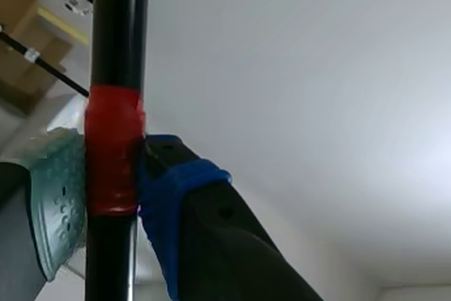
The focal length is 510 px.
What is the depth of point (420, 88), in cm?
155.7
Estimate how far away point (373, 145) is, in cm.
188.5
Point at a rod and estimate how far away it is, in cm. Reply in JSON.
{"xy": [115, 118], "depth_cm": 11.9}
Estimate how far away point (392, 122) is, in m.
1.737
